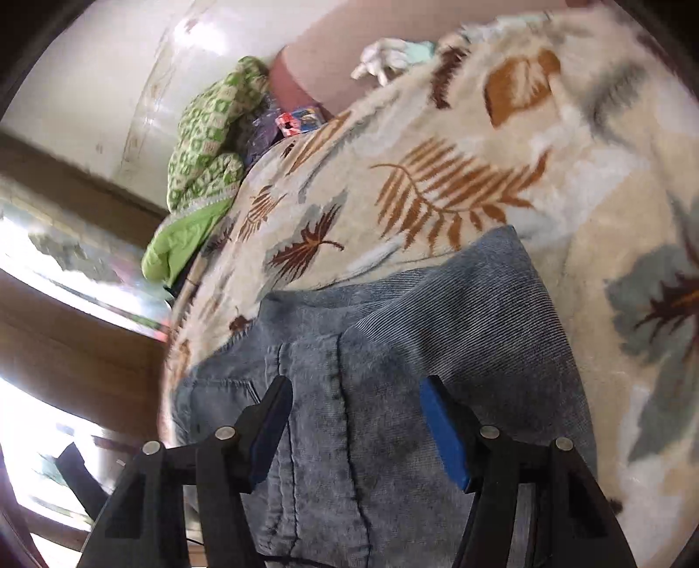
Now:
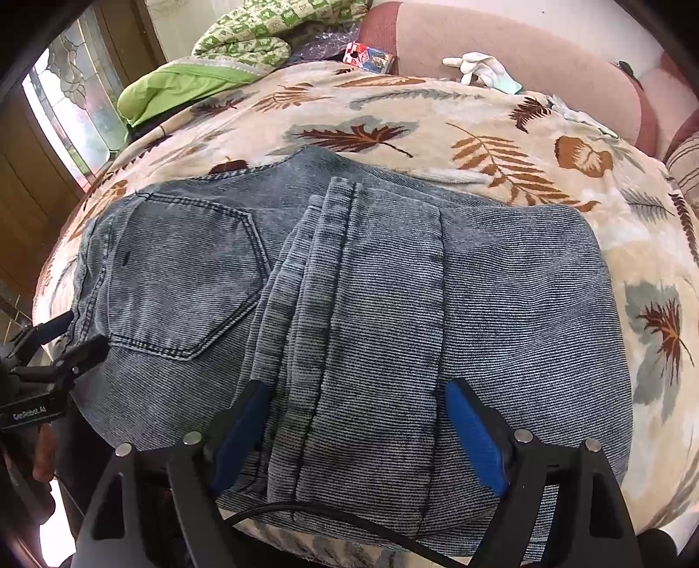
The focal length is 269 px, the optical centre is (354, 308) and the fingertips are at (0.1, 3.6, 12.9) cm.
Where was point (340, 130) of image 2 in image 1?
[295, 242]
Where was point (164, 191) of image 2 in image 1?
[201, 374]
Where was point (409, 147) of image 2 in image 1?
[341, 234]
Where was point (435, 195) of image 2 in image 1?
[352, 304]
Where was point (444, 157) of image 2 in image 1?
[371, 226]
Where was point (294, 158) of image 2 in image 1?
[260, 316]
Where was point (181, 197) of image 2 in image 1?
[210, 380]
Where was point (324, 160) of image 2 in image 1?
[273, 313]
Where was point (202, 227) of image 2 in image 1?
[228, 401]
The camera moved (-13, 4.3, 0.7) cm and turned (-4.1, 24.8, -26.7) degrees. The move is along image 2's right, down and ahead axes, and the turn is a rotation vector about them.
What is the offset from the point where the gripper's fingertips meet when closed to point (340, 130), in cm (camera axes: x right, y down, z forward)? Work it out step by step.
In image 1: (295, 242)
Lens distortion: large, but it has little effect on this depth
Corrected for the turn = (295, 242) rotated by (4.1, -24.8, 26.7) degrees = (206, 153)
Shift in x = 206 - 340 = -134 px
Pixels from centre = 206 - 354 = -148 px
Depth = (focal length * move right - pixels from centre * move ahead) / shift = (269 * (-13) - (-148) * 0.7) / (-134) = (-3497 - (-103.6)) / (-134) = -3393.4 / (-134) = 25.3 cm
Right of the camera ~ -1.5 cm
Down from the camera ~ -19.9 cm
Offset = (right, down, depth) - fingertips = (-1.5, -19.9, 25.3) - (0.1, 3.6, 12.9) = (-1.6, -23.5, 12.4) cm
Between the fingers? no
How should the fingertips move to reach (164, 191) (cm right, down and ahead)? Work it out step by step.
In image 1: (201, 374)
Lens distortion: large, but it has little effect on this depth
Corrected for the turn = (201, 374) rotated by (4.1, -24.8, 26.7) degrees = (-35, 233)
Shift in x = -35 - 164 = -199 px
Pixels from centre = -35 - 354 = -389 px
Depth = (focal length * move right - pixels from centre * move ahead) / shift = (269 * (-13) - (-389) * 0.7) / (-199) = (-3497 - (-272.3)) / (-199) = -3224.7 / (-199) = 16.2 cm
Right of the camera ~ -15.4 cm
Down from the camera ~ -9.5 cm
Offset = (right, down, depth) - fingertips = (-15.4, -9.5, 16.2) - (0.1, 3.6, 12.9) = (-15.5, -13.1, 3.3) cm
Between the fingers? no
